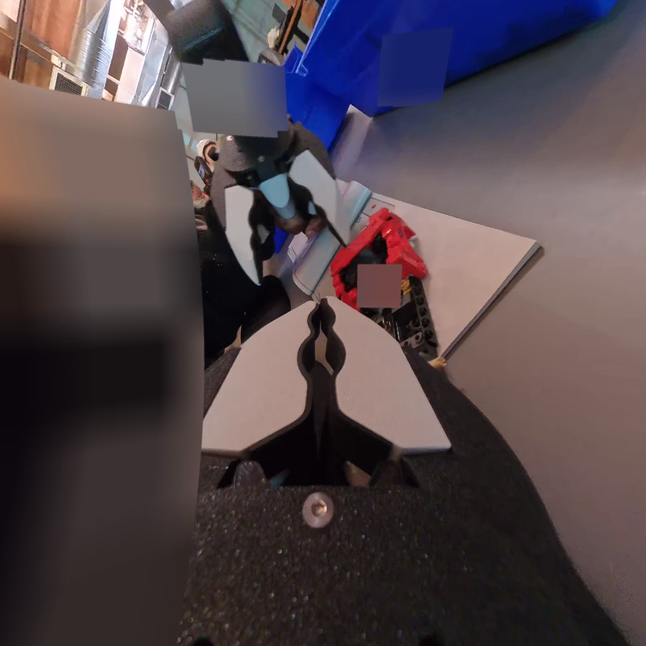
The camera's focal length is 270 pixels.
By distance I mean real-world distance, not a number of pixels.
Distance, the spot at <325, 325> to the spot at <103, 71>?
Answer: around 589.9 cm
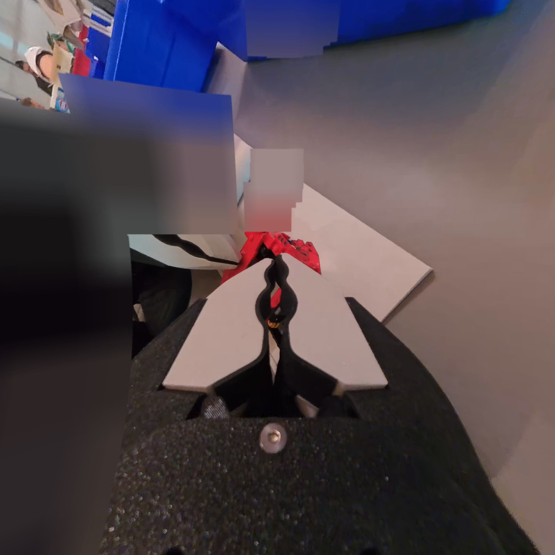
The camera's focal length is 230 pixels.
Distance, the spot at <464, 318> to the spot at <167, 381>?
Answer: around 12.7 cm
